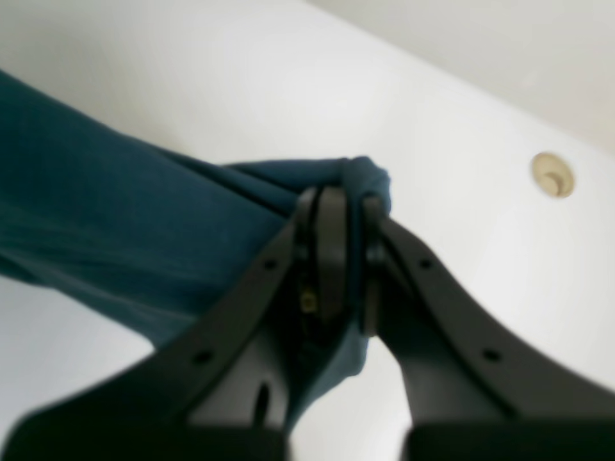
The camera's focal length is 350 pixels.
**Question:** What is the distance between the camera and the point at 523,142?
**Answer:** 44.3 centimetres

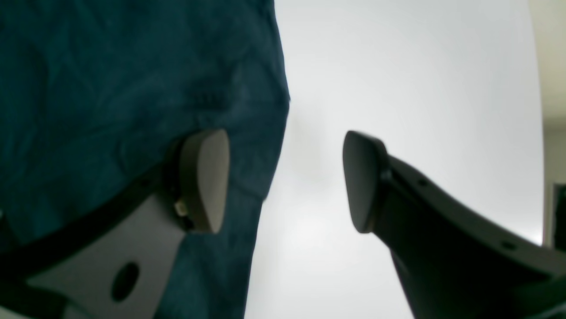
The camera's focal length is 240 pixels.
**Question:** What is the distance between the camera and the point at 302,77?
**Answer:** 23.3 centimetres

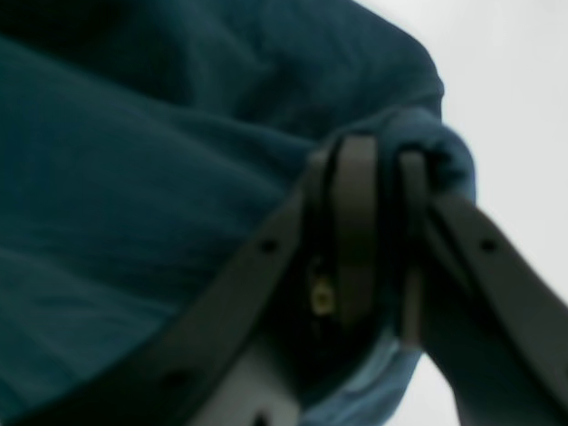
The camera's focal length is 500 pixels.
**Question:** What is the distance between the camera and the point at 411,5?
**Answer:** 22.1 centimetres

